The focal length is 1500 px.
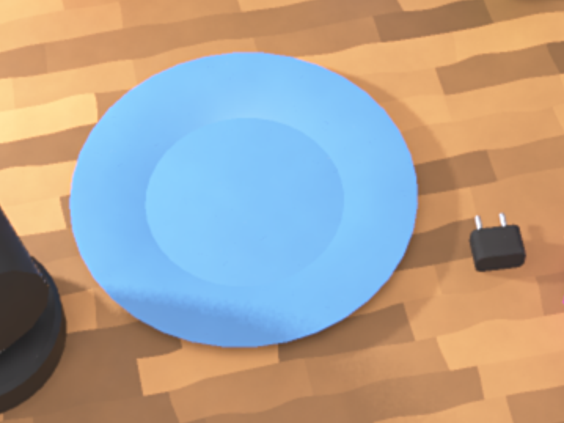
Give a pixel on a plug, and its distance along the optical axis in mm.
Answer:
[497, 246], 1120 mm

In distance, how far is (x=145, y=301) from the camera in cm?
111.2

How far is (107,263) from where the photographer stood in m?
1.129

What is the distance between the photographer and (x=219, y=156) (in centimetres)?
118.9

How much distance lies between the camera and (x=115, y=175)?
1173mm

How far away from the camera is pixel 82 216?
1.149 metres

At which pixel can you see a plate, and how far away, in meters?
(244, 200), 1.167 meters

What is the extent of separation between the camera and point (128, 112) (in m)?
1.200

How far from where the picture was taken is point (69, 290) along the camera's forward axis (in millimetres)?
1134
